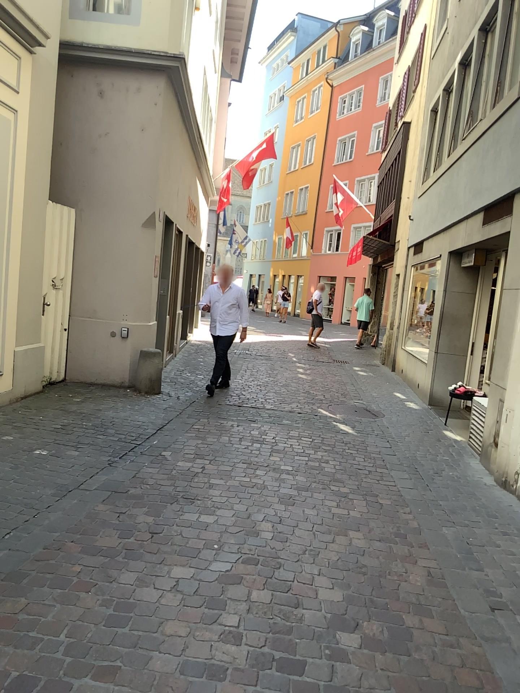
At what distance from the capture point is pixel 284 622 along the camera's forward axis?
2.46 metres

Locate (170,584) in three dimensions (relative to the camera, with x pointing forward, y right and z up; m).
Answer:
(2.67, -0.42, -1.11)

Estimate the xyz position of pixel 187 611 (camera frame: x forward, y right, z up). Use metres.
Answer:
(2.46, -0.32, -1.14)

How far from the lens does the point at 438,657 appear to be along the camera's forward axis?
235 cm

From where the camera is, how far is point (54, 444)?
15.3 ft

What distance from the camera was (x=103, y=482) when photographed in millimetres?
3971

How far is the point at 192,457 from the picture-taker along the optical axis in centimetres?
470

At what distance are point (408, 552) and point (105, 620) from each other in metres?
1.79

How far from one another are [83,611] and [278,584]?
0.90m

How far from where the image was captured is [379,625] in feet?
8.29

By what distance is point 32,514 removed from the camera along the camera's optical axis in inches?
132

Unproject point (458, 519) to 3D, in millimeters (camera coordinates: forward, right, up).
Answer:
(3969, 1351, -1206)

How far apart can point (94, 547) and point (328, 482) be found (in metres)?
2.00

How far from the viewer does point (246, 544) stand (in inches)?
125

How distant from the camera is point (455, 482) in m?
4.82
